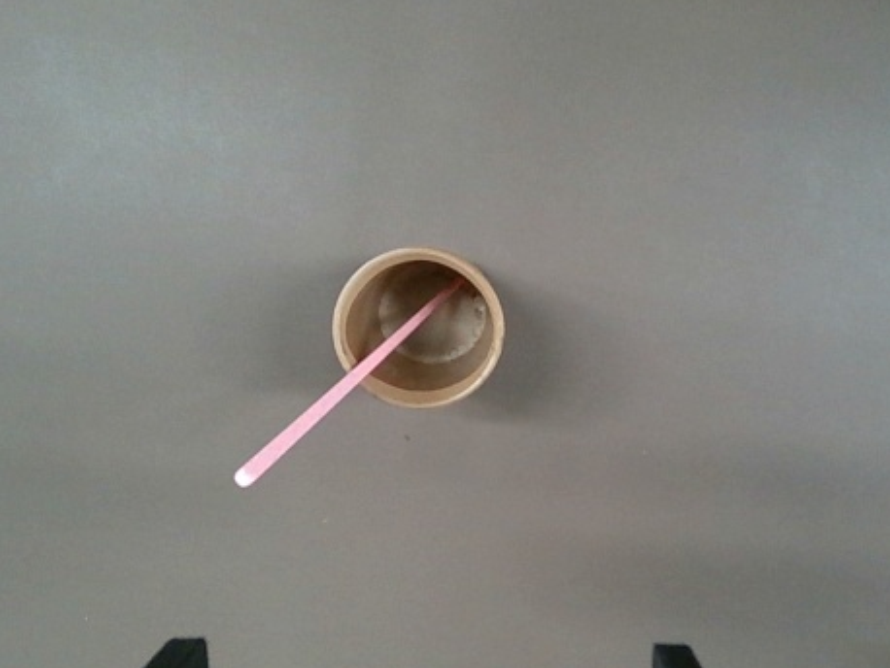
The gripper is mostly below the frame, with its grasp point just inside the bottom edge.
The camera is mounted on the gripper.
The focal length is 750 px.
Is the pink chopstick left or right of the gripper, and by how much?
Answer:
5.7 cm to the left.
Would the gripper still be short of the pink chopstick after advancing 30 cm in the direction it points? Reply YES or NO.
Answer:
NO.
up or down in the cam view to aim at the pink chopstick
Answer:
Up.
